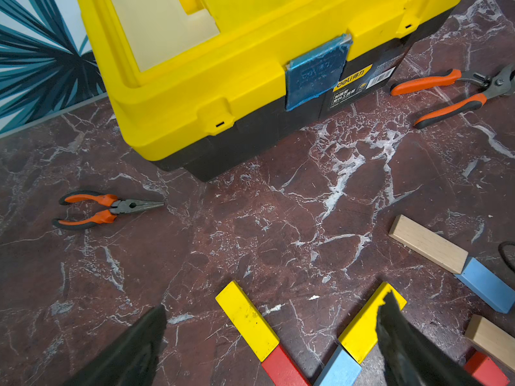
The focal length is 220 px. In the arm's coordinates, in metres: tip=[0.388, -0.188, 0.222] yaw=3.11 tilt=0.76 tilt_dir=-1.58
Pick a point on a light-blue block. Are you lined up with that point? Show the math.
Light-blue block: pixel (498, 295)
Going straight down, the gripper lands at: (273, 279)
Gap right in the image ≈ 0.274 m
Gap up in the image ≈ -0.015 m
Image right, in the arm's axes = (cos(yaw), sin(yaw)) = (cos(3.11), sin(3.11)) = (-1.000, 0.032)
Image up, in the arm's axes = (-sin(yaw), cos(yaw)) = (-0.032, -1.000)
Move = gap right · image right + gap up · image up = 0.274 · (-1.000, 0.032) + (-0.015) · (-0.032, -1.000) = (-0.274, 0.024) m
Target = tip + move = (0.388, -0.188) + (-0.274, 0.024) = (0.114, -0.164) m
Distance to move = √((-0.274)² + 0.024²) = 0.275 m
Lined up (within 0.02 m)? 0.275 ≥ 0.02, so no
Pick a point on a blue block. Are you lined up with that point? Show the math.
Blue block: pixel (341, 370)
Going straight down, the gripper lands at: (273, 279)
Gap right in the image ≈ 0.079 m
Gap up in the image ≈ -0.093 m
Image right, in the arm's axes = (cos(yaw), sin(yaw)) = (cos(3.11), sin(3.11)) = (-1.000, 0.032)
Image up, in the arm's axes = (-sin(yaw), cos(yaw)) = (-0.032, -1.000)
Move = gap right · image right + gap up · image up = 0.079 · (-1.000, 0.032) + (-0.093) · (-0.032, -1.000) = (-0.076, 0.096) m
Target = tip + move = (0.388, -0.188) + (-0.076, 0.096) = (0.312, -0.092) m
Distance to move = √((-0.076)² + 0.096²) = 0.122 m
Lined up (within 0.02 m)? 0.122 ≥ 0.02, so no
